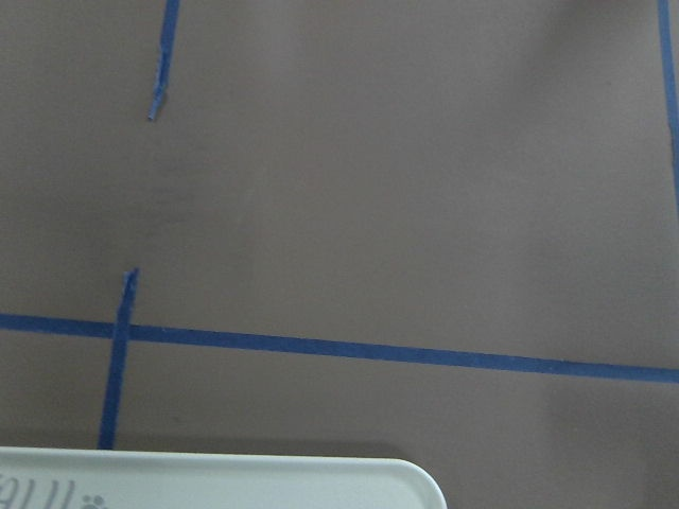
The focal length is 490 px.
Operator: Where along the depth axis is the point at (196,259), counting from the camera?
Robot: 33.0 cm
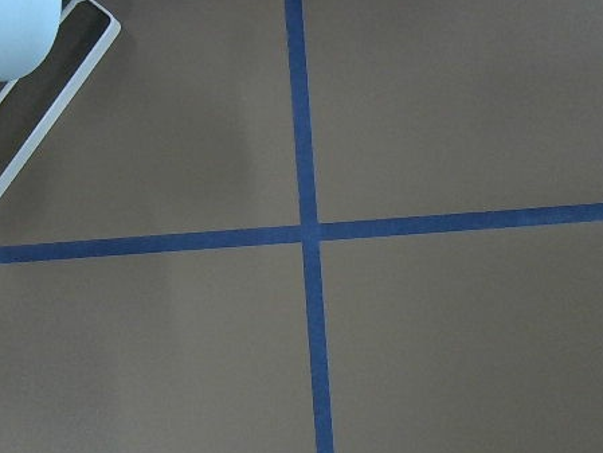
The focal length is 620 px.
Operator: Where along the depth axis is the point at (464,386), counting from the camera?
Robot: 35.4 cm
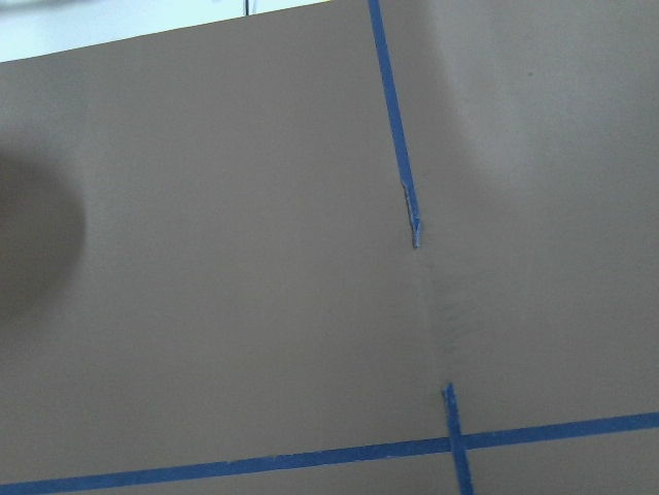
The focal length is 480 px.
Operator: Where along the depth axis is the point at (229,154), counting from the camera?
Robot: 42.5 cm
